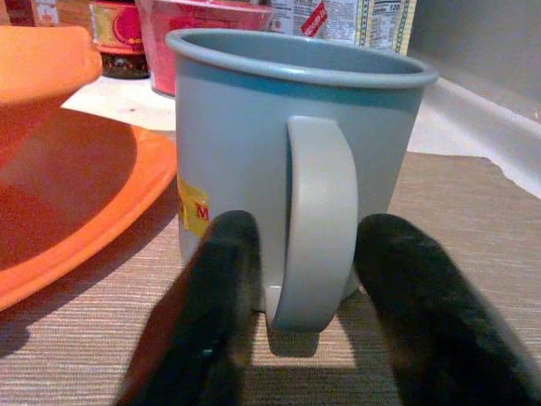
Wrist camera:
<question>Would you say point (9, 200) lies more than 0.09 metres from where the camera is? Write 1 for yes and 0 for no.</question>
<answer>1</answer>
